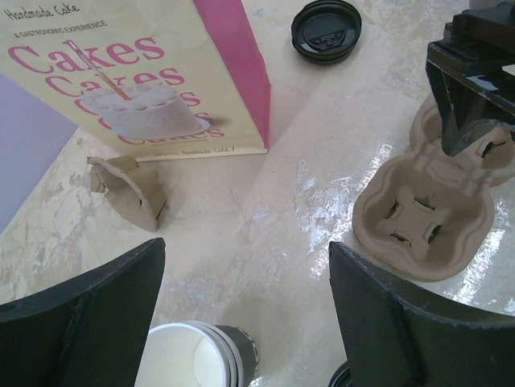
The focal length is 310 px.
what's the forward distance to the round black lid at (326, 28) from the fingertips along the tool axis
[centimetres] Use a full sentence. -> In the pointing direction, the distance still to close between the jaws and the round black lid at (326, 28) is 37.7 cm.
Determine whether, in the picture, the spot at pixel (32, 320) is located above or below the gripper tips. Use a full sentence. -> In the picture, the spot at pixel (32, 320) is below the gripper tips.
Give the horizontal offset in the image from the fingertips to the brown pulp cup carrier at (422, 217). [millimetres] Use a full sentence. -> The side offset from the fingertips to the brown pulp cup carrier at (422, 217) works out to 172 mm right.
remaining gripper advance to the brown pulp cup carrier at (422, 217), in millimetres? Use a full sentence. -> The forward distance from the fingertips along the approach axis to the brown pulp cup carrier at (422, 217) is 113 mm.
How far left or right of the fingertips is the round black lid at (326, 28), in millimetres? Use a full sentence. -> The lateral move that lines the hand up with the round black lid at (326, 28) is 99 mm right.
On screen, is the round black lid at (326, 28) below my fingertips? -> No.
